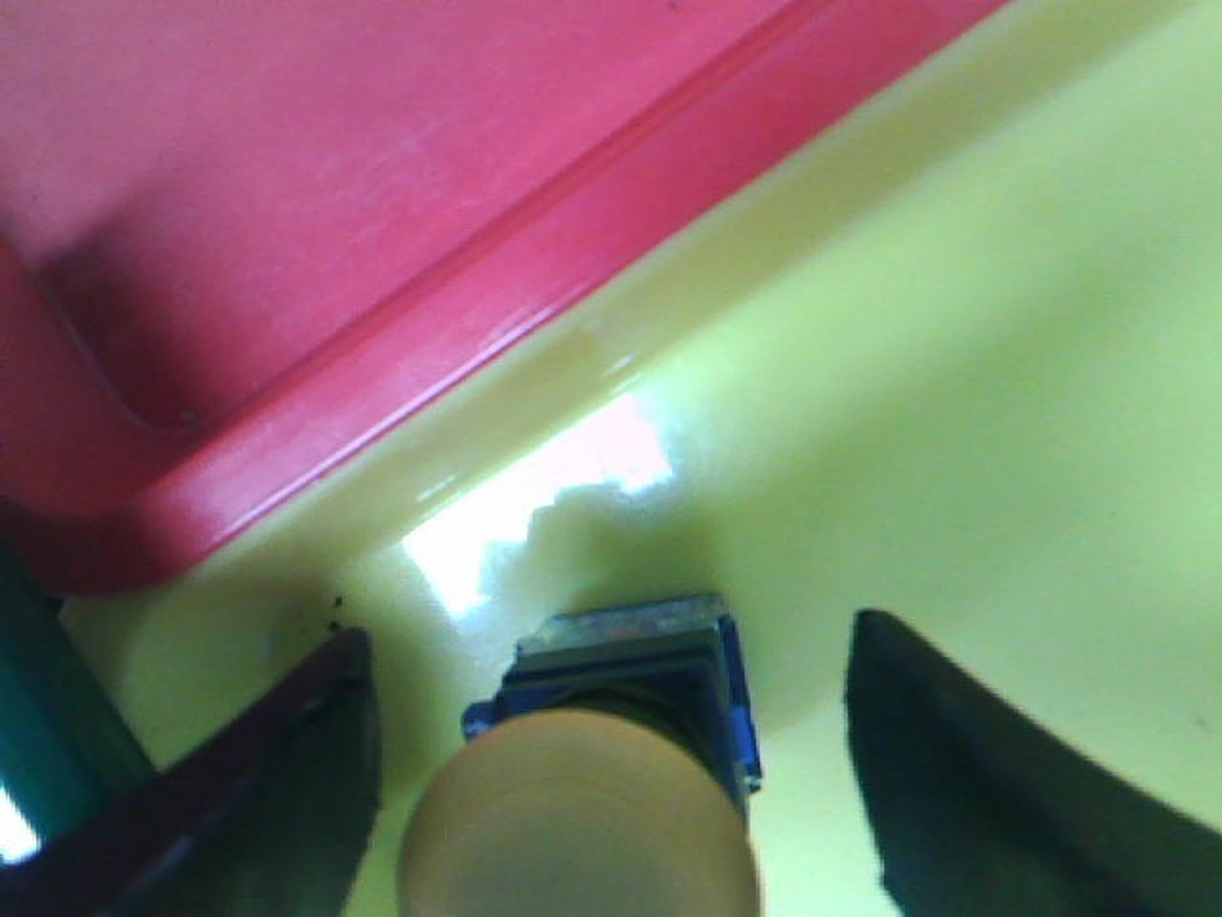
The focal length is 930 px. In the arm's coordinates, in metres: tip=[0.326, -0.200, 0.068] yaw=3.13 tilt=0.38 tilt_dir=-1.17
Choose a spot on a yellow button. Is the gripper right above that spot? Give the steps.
Yellow button: pixel (579, 812)
Going straight down, the gripper lands at: (622, 692)
Error right in the picture ≈ 0.001 m
Error up in the picture ≈ -0.002 m
Picture right, in the arm's axes = (cos(yaw), sin(yaw)) = (cos(3.13), sin(3.13)) = (-1.000, 0.012)
Picture up, in the arm's axes = (-sin(yaw), cos(yaw)) = (-0.012, -1.000)
Move = error right × picture right + error up × picture up = 0.001 × (-1.000, 0.012) + (-0.002) × (-0.012, -1.000) = (-0.001, 0.002) m
Target = tip + move = (0.326, -0.200) + (-0.001, 0.002) = (0.325, -0.198) m
Distance to move = √((-0.001)² + 0.002²) = 0.002 m
Lined up (within 0.02 m)? 0.002 < 0.02, so yes
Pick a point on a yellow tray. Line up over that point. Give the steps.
Yellow tray: pixel (955, 383)
Going straight down, the gripper lands at: (622, 692)
Error right in the picture ≈ 0.049 m
Error up in the picture ≈ 0.039 m
Picture right, in the arm's axes = (cos(yaw), sin(yaw)) = (cos(3.13), sin(3.13)) = (-1.000, 0.012)
Picture up, in the arm's axes = (-sin(yaw), cos(yaw)) = (-0.012, -1.000)
Move = error right × picture right + error up × picture up = 0.049 × (-1.000, 0.012) + 0.039 × (-0.012, -1.000) = (-0.049, -0.038) m
Target = tip + move = (0.326, -0.200) + (-0.049, -0.038) = (0.277, -0.238) m
Distance to move = √((-0.049)² + (-0.038)²) = 0.062 m
Lined up before moving (within 0.02 m)? 0.062 ≥ 0.02, so no
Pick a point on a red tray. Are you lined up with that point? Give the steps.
Red tray: pixel (382, 190)
Going straight down, the gripper lands at: (622, 692)
Error right in the picture ≈ -0.043 m
Error up in the picture ≈ 0.075 m
Picture right, in the arm's axes = (cos(yaw), sin(yaw)) = (cos(3.13), sin(3.13)) = (-1.000, 0.012)
Picture up, in the arm's axes = (-sin(yaw), cos(yaw)) = (-0.012, -1.000)
Move = error right × picture right + error up × picture up = -0.043 × (-1.000, 0.012) + 0.075 × (-0.012, -1.000) = (0.042, -0.076) m
Target = tip + move = (0.326, -0.200) + (0.042, -0.076) = (0.368, -0.276) m
Distance to move = √(0.042² + (-0.076)²) = 0.087 m
Lined up (within 0.02 m)? 0.087 ≥ 0.02, so no
